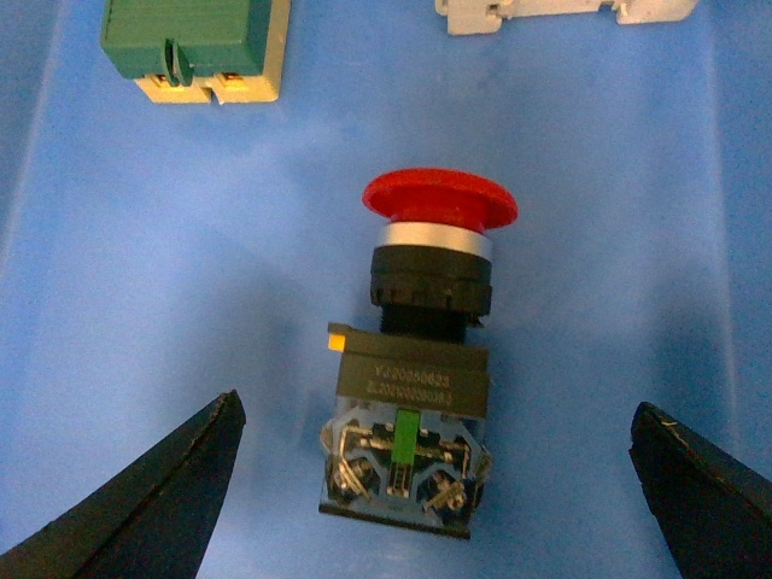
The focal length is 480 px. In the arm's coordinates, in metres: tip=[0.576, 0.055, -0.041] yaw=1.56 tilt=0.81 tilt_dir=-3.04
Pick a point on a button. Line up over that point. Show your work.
Button: pixel (416, 363)
Where the gripper would land: (428, 398)
Gap right in the picture ≈ -0.002 m
Gap up in the picture ≈ 0.007 m
Picture right, in the arm's axes = (cos(yaw), sin(yaw)) = (cos(1.56), sin(1.56)) = (0.011, 1.000)
Picture up, in the arm's axes = (-sin(yaw), cos(yaw)) = (-1.000, 0.011)
Move = gap right * picture right + gap up * picture up = -0.002 * (0.011, 1.000) + 0.007 * (-1.000, 0.011) = (-0.007, -0.002) m
Target = tip + move = (0.576, 0.055) + (-0.007, -0.002) = (0.569, 0.053) m
Distance to move = sqrt((-0.007)^2 + (-0.002)^2) = 0.007 m
Lined up before the move (within 0.02 m)? 0.007 < 0.02, so yes
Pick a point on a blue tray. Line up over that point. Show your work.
Blue tray: pixel (134, 278)
Where the gripper would land: (428, 398)
Gap right in the picture ≈ -0.091 m
Gap up in the picture ≈ 0.037 m
Picture right, in the arm's axes = (cos(yaw), sin(yaw)) = (cos(1.56), sin(1.56)) = (0.011, 1.000)
Picture up, in the arm's axes = (-sin(yaw), cos(yaw)) = (-1.000, 0.011)
Move = gap right * picture right + gap up * picture up = -0.091 * (0.011, 1.000) + 0.037 * (-1.000, 0.011) = (-0.038, -0.091) m
Target = tip + move = (0.576, 0.055) + (-0.038, -0.091) = (0.538, -0.036) m
Distance to move = sqrt((-0.038)^2 + (-0.091)^2) = 0.099 m
Lined up before the move (within 0.02 m)? 0.099 >= 0.02, so no
